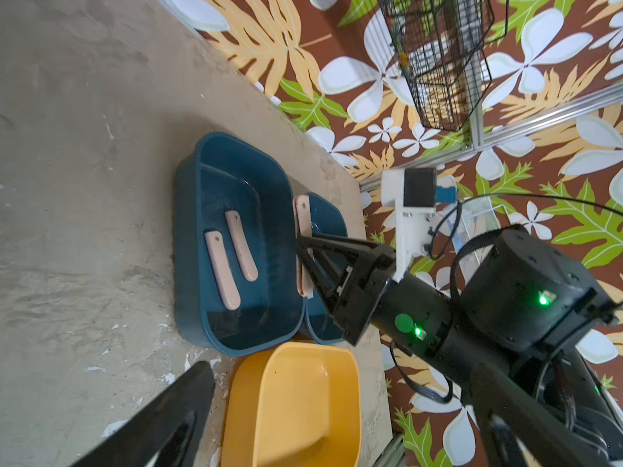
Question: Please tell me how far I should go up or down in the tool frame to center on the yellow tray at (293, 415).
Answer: 33.0 cm down

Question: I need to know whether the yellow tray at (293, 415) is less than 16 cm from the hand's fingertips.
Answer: no

